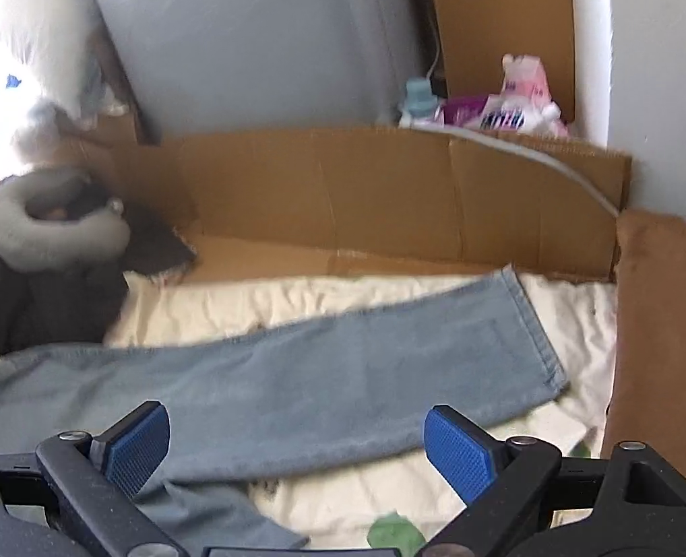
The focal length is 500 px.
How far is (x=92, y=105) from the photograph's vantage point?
0.773 m

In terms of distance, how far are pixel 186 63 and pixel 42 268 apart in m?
0.419

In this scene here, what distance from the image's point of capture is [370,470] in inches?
20.72

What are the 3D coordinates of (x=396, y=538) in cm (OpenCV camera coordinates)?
(5.9, 26.4, 45.9)

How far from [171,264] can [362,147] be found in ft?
1.350

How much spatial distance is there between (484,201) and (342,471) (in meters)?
0.396

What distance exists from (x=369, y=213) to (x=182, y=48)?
40.3cm

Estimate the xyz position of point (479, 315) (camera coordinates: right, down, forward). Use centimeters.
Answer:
(18.3, 4.9, 65.2)

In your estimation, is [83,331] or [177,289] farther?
[177,289]

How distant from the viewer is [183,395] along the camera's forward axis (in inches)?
25.01

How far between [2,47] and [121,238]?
0.435 m

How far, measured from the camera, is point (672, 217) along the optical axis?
1.724 ft

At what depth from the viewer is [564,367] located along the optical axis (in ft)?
1.832

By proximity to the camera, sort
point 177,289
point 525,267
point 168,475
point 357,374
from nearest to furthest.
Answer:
1. point 168,475
2. point 357,374
3. point 525,267
4. point 177,289

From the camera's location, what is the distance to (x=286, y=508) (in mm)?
507

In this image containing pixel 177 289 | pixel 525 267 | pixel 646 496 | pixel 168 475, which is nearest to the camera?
pixel 646 496

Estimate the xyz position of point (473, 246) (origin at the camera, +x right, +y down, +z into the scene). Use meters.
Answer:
(0.195, -0.048, 0.727)

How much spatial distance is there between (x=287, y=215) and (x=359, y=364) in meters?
0.323

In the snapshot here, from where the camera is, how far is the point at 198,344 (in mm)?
705

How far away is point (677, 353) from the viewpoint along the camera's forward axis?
16.81 inches

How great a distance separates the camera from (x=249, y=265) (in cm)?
86.4

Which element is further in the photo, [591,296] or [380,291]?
[380,291]

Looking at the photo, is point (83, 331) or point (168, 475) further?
point (83, 331)
